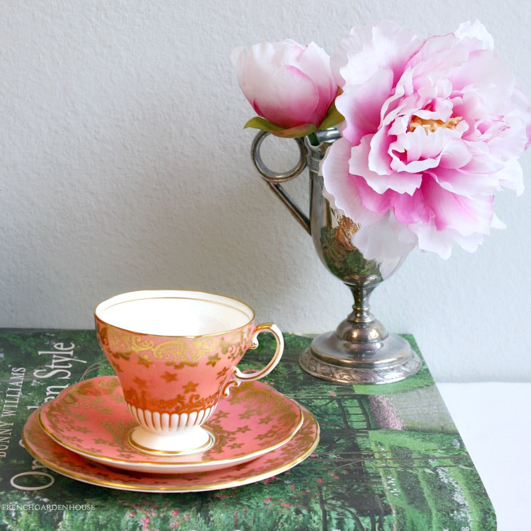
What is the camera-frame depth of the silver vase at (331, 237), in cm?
67.8
